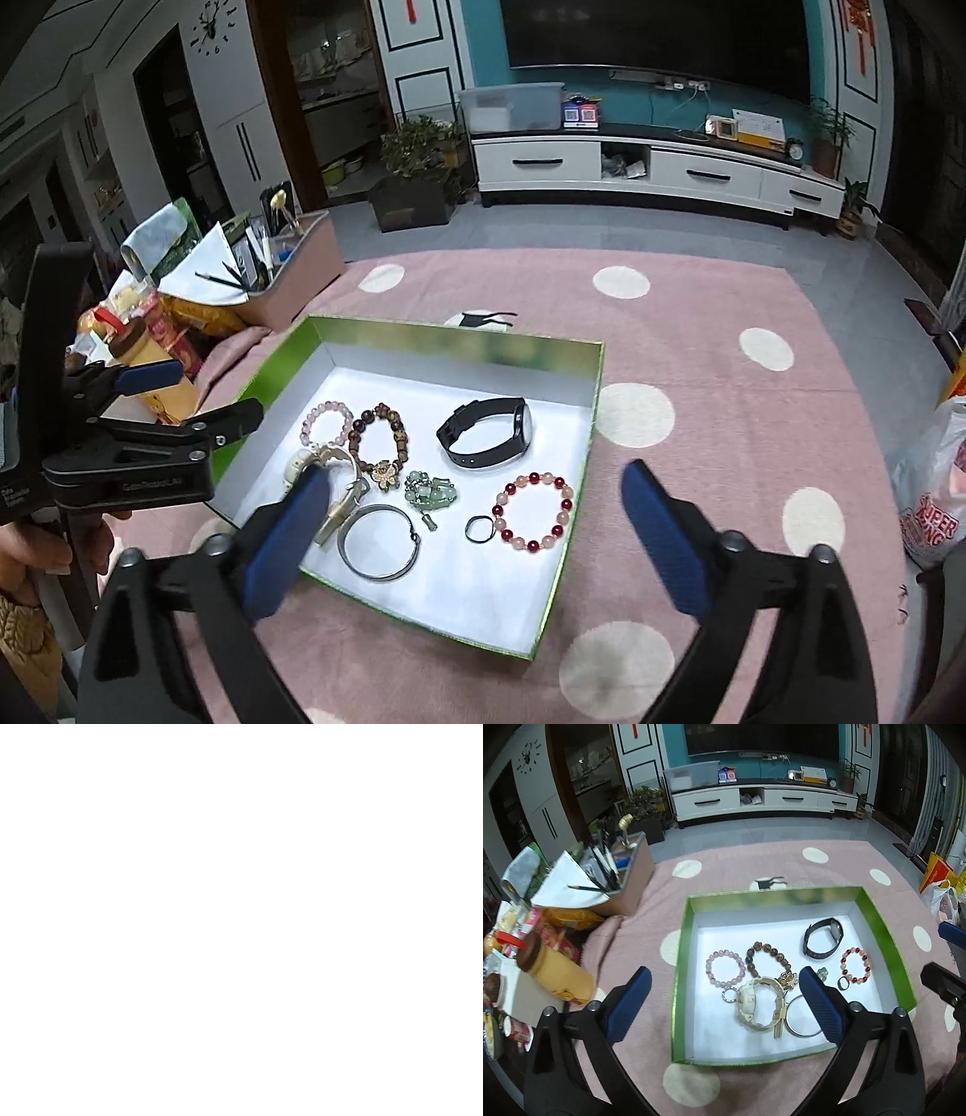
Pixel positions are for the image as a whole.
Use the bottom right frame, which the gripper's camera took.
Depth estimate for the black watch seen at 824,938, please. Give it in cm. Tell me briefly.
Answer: Roughly 26.7 cm from the viewpoint.
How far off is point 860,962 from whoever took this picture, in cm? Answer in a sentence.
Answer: It's about 22.8 cm away.
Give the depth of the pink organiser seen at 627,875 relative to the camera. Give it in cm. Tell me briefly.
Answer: Depth: 31.6 cm.
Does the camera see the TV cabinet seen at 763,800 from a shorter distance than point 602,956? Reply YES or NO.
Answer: NO.
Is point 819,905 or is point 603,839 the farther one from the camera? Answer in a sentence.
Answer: Point 603,839 is the more distant one.
